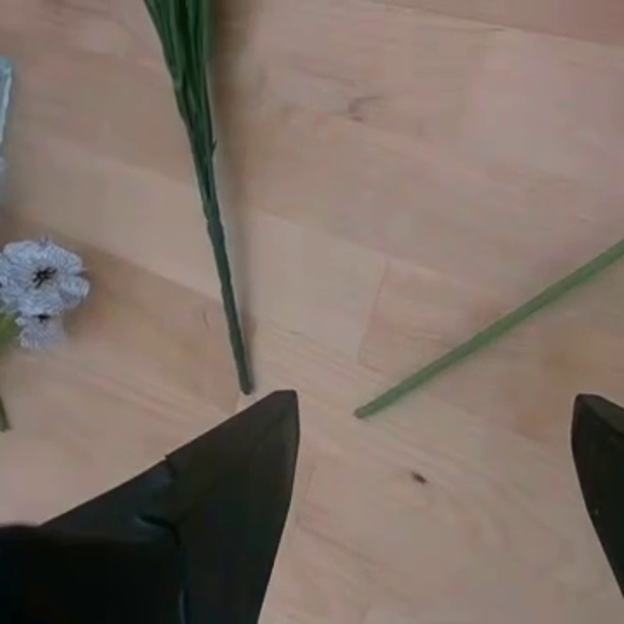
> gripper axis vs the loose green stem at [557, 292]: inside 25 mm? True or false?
False
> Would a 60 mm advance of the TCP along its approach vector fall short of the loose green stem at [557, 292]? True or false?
True
